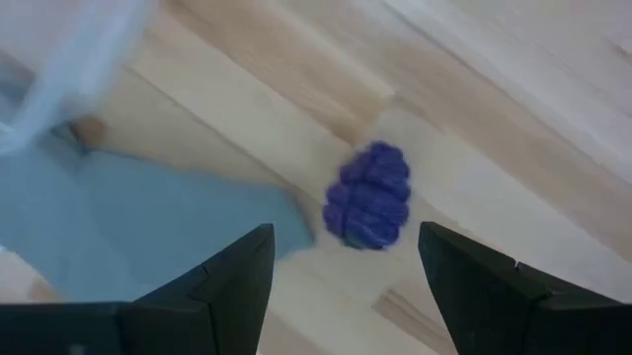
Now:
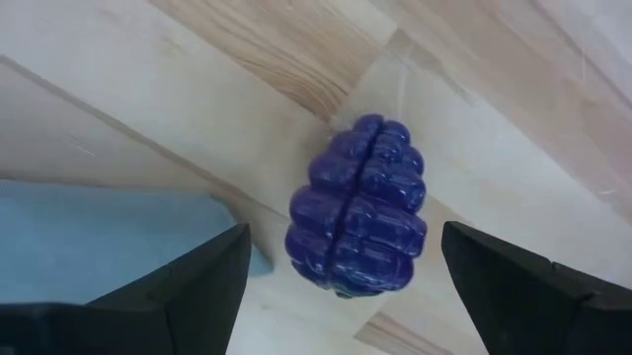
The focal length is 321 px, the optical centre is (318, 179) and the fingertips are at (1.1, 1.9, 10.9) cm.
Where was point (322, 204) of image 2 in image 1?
[345, 194]
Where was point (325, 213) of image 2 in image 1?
[346, 196]
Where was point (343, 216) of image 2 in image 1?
[357, 199]
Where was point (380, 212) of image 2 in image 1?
[379, 196]
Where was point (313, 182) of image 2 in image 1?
[341, 180]
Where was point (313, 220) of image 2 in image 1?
[340, 200]
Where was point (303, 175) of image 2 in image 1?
[336, 175]
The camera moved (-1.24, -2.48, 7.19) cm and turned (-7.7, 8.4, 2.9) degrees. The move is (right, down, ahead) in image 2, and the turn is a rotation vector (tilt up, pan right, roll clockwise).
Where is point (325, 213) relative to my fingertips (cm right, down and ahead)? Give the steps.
Same point in image 1: (346, 196)
Lens distortion: small
With the camera's turn undone = (346, 196) rotated by (7.7, -8.4, -2.9) degrees = (299, 152)
Parallax in y = 152 - 213 = -61 px
Pixels from centre = 152 - 179 = -27 px
Depth = (focal length · move down - pixels from centre · move ahead) / parallax = (321 · (-2.48) - (-27) · 7.19) / (-61) = (-796.08 - (-194.13)) / (-61) = -601.95 / (-61) = 9.9 cm
Right of the camera = (x - centre x) · depth / focal length = (325 - 318) · 9.9 / 321 = 0.2 cm
Down from the camera = (y - centre y) · depth / focal length = (213 - 179) · 9.9 / 321 = 1.0 cm
Offset = (right, down, depth) - fingertips = (0.2, 1.0, 9.9) - (1.1, 1.9, 10.9) = (-0.9, -0.9, -1.0) cm
Would closing now pinch that exact spot? maybe
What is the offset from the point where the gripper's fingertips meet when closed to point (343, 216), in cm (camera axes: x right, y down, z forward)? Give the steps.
Same point in image 1: (357, 199)
Lens distortion: small
With the camera's turn undone = (357, 199) rotated by (7.7, -8.4, -2.9) degrees = (310, 155)
Parallax in y = 155 - 216 = -61 px
Pixels from centre = 155 - 179 = -24 px
Depth = (focal length · move down - pixels from centre · move ahead) / parallax = (321 · (-2.48) - (-24) · 7.19) / (-61) = (-796.08 - (-172.56)) / (-61) = -623.52 / (-61) = 10.2 cm
Right of the camera = (x - centre x) · depth / focal length = (343 - 318) · 10.2 / 321 = 0.8 cm
Down from the camera = (y - centre y) · depth / focal length = (216 - 179) · 10.2 / 321 = 1.2 cm
Offset = (right, down, depth) - fingertips = (0.8, 1.2, 10.2) - (1.1, 1.9, 10.9) = (-0.3, -0.7, -0.7) cm
Would closing now pinch that exact spot? yes
